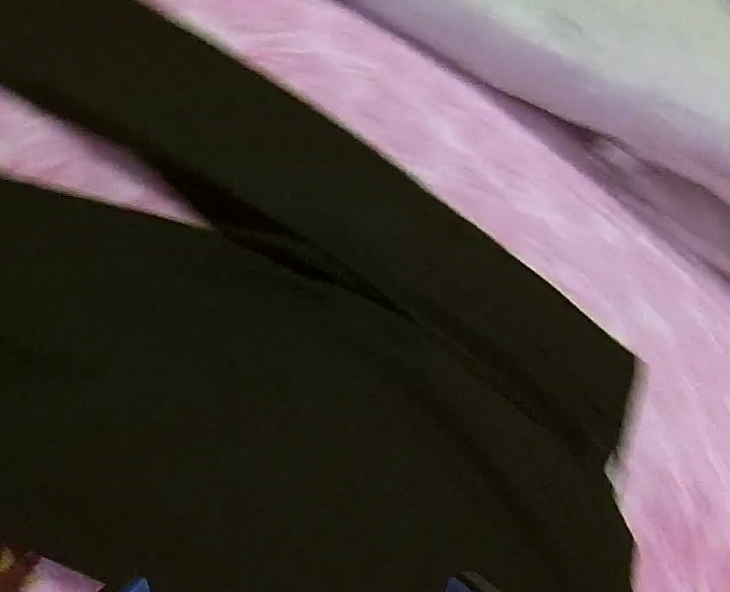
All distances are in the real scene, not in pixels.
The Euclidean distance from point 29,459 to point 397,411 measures 9.0 in.
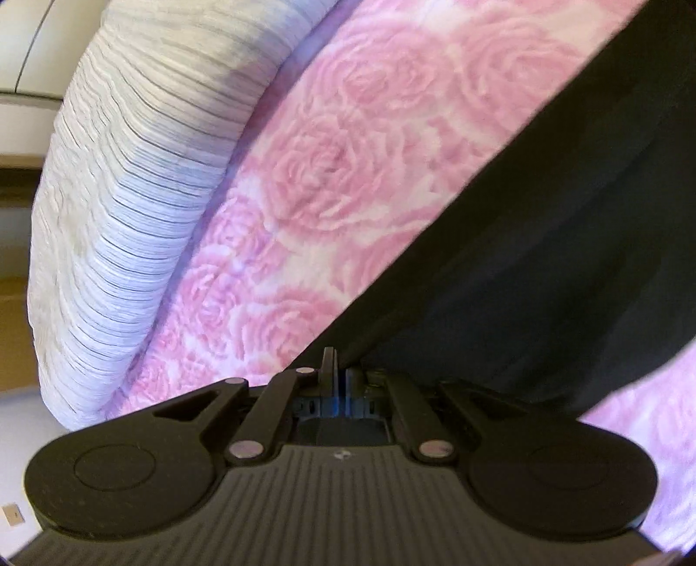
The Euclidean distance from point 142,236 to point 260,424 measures 12.1 in.
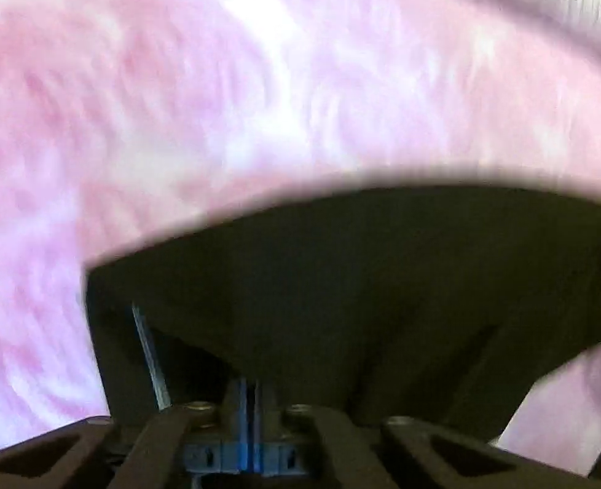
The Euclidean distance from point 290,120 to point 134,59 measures 4.9 in.
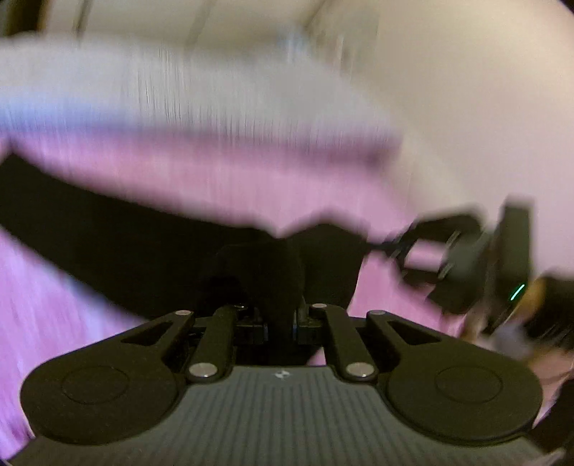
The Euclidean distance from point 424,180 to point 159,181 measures 43.3 in.
